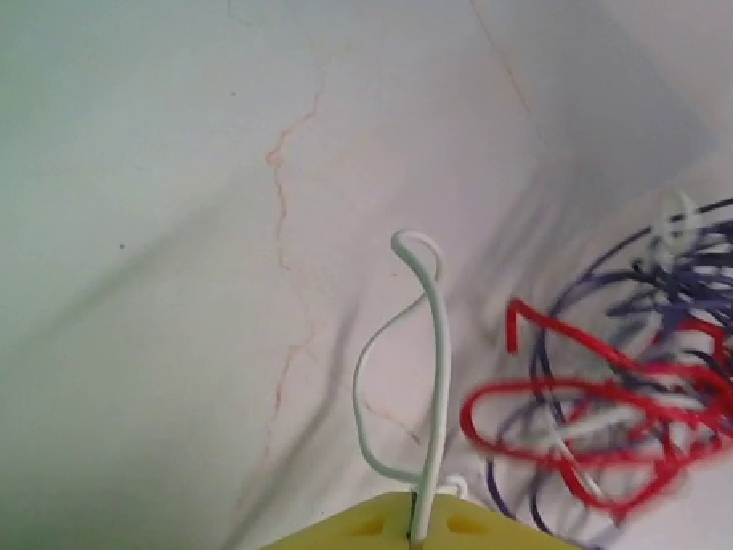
[request] Looking at this photo, is pixel (90,392) or pixel (668,159) farther from where the picture was taken?
[reply] Comparing how far pixel (90,392) and pixel (668,159) are from the camera, the farther is pixel (668,159).
[request] Looking at this photo, is pixel (483,226) or pixel (523,64) farther from where the picture was taken?
[reply] Comparing how far pixel (483,226) and pixel (523,64) are from the camera, the farther is pixel (523,64).
[request] Looking at this photo, is pixel (549,194) or pixel (392,217) farther from where the picture was taken?
[reply] Comparing how far pixel (549,194) and pixel (392,217) are from the camera, the farther is pixel (549,194).
[request] What's the z-distance of pixel (422,108) from the camera?
[reply] The camera is separated from pixel (422,108) by 7.5 inches.
[request] How much distance lies between pixel (549,194) and pixel (392,217), point to point?
[reply] The actual distance between pixel (549,194) and pixel (392,217) is close to 2.6 inches.
